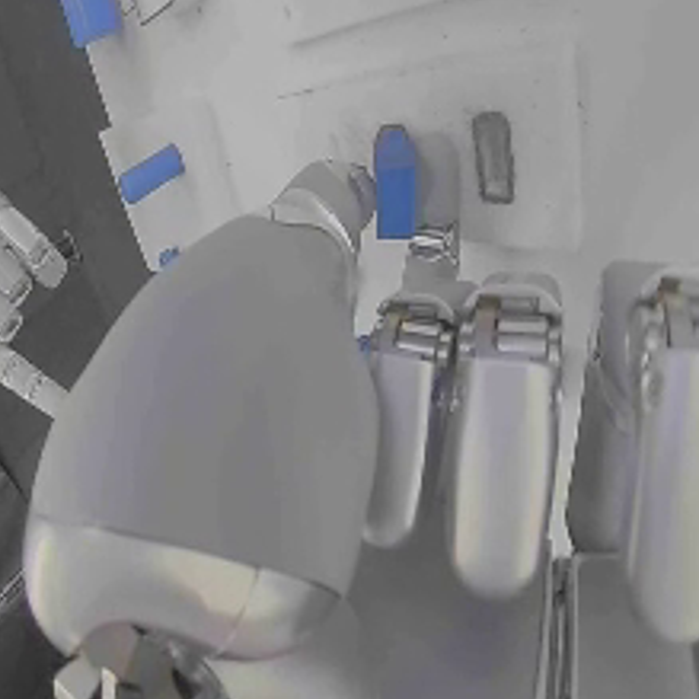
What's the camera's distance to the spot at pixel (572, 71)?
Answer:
Approx. 100 millimetres.
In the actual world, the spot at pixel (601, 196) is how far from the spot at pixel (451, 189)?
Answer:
Approx. 49 millimetres.
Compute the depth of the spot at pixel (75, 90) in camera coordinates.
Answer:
Approx. 325 millimetres.
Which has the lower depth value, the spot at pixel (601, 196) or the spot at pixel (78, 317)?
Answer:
The spot at pixel (601, 196).
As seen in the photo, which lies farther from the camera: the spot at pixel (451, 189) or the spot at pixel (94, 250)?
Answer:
The spot at pixel (94, 250).
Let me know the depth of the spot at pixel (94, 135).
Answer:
Approx. 339 millimetres.
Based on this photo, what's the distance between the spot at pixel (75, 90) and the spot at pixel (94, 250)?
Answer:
Approx. 215 millimetres.
